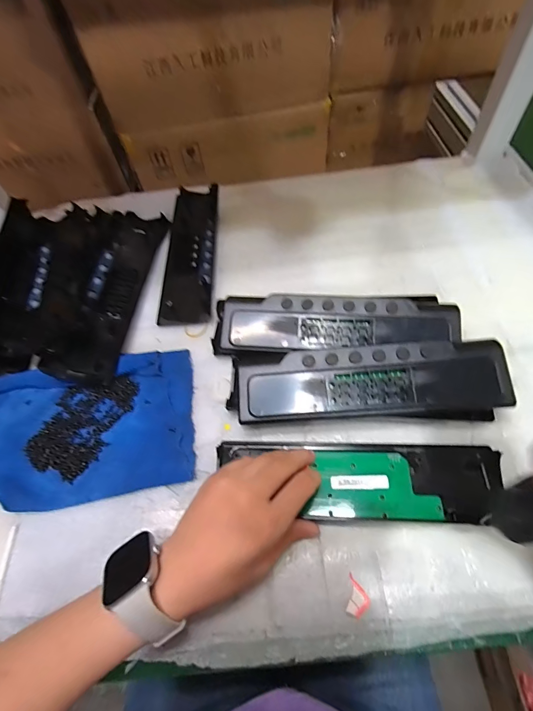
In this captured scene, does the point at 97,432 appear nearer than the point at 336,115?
Yes

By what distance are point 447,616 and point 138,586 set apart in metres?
0.228

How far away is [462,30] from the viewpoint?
82.3 centimetres

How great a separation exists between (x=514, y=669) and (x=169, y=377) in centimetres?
91.8

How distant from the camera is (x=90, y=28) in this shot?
2.340 ft

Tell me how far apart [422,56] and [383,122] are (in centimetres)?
16.0

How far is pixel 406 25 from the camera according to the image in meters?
0.812

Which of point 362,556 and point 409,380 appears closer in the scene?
point 362,556

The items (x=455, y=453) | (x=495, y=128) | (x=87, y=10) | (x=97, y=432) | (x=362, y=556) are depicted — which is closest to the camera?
(x=362, y=556)

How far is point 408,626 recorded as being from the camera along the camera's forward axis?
0.879 ft

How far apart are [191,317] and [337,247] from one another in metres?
0.212

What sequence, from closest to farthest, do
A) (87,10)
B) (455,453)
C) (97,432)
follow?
(455,453) → (97,432) → (87,10)

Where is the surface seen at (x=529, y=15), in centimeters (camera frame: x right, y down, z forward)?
(29.6, -38.2, 40.0)

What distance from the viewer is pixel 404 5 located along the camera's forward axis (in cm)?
78.0

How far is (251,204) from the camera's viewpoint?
0.528 meters

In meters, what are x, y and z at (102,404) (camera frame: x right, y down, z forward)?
(-0.172, 0.052, 0.374)

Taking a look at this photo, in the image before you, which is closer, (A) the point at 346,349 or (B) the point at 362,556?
(B) the point at 362,556

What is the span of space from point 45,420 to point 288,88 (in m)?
0.927

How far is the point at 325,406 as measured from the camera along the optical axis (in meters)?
0.324

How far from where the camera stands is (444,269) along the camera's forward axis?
43.4cm

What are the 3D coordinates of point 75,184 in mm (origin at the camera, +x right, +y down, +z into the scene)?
(-648, -580, 1202)

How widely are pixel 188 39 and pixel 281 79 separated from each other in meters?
0.221

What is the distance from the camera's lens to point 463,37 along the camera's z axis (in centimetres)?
83.2
